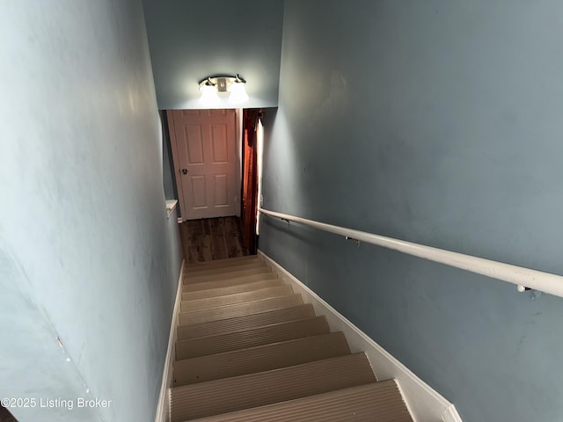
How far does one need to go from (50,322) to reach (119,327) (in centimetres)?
42

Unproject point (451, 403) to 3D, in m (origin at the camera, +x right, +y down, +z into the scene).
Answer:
(0.61, 0.69, 1.22)

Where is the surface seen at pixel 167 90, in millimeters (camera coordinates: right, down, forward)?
(-958, -1009, 2850)

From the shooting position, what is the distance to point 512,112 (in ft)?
2.87

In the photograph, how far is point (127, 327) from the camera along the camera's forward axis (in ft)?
3.45

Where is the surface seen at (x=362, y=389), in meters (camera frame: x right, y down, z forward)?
(0.36, 0.78, 1.48)

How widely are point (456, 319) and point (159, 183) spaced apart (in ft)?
6.82

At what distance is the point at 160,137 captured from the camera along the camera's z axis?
297cm

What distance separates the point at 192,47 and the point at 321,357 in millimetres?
2456

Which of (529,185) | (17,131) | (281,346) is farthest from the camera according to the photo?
(281,346)

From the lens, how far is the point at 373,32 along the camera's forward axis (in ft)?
4.66

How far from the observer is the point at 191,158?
523 centimetres

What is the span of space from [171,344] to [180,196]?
3818 mm

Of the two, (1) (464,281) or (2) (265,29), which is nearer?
(1) (464,281)

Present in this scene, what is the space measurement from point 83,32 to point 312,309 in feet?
6.74

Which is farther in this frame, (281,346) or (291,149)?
(291,149)

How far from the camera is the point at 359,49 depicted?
1.54 metres

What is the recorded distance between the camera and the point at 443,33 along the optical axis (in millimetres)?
1052

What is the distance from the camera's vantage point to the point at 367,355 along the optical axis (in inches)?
67.7

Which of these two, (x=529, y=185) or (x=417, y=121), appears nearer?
(x=529, y=185)

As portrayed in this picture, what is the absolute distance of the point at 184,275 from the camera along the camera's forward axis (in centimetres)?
384

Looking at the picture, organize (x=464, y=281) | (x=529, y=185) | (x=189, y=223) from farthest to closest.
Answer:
(x=189, y=223)
(x=464, y=281)
(x=529, y=185)

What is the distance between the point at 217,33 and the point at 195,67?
1.05ft
